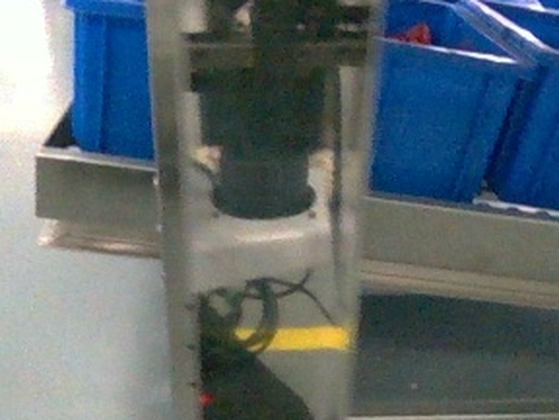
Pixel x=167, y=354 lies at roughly 1126mm from the camera.
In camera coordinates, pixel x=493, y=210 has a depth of 862mm.
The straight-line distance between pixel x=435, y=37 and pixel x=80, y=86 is 520mm.
